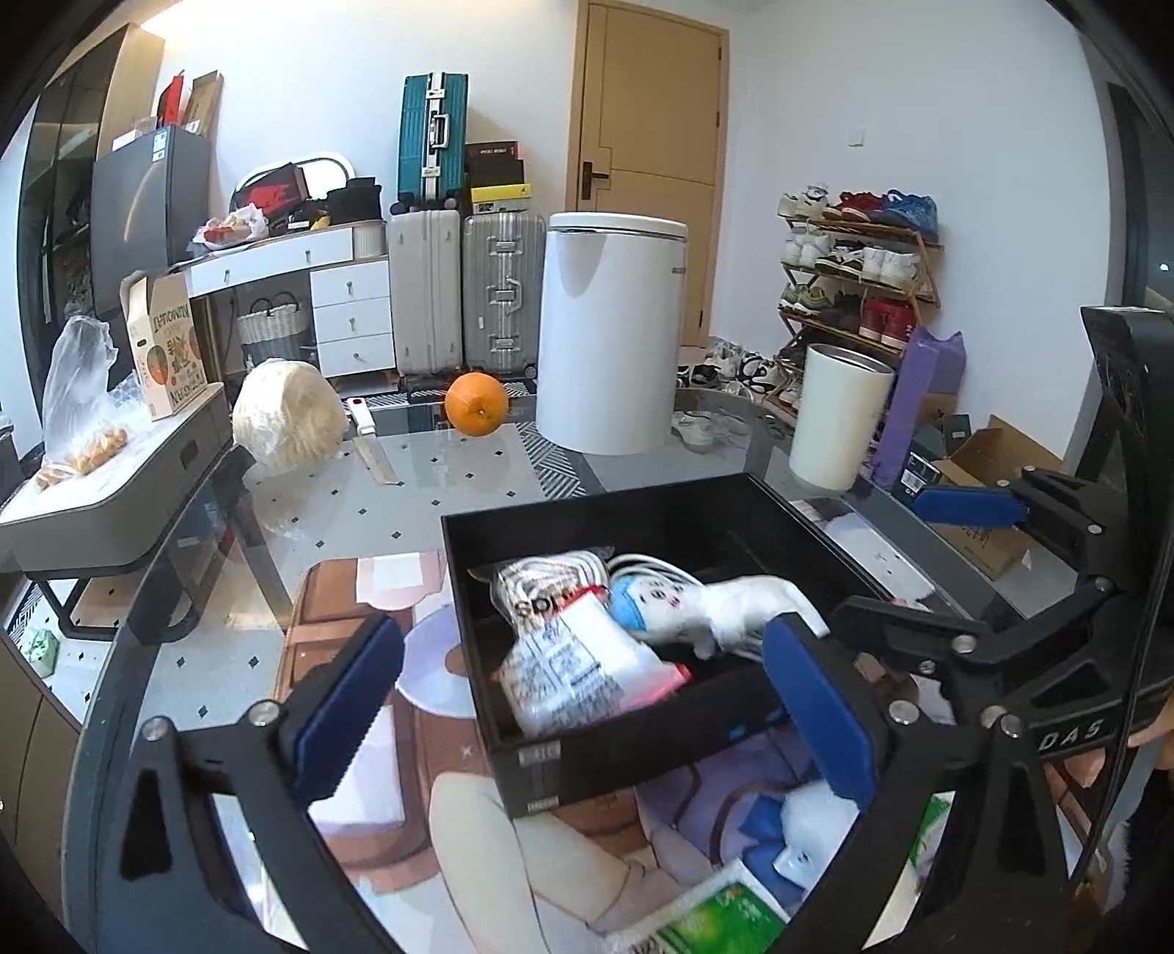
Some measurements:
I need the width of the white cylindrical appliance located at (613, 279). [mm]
The white cylindrical appliance located at (613, 279): about 130 millimetres.
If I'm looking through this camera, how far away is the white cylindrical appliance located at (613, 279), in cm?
About 34.9 centimetres.
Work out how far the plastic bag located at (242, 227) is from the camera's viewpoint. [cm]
About 123.8 centimetres from the camera.
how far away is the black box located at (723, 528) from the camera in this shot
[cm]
About 26.5 centimetres.
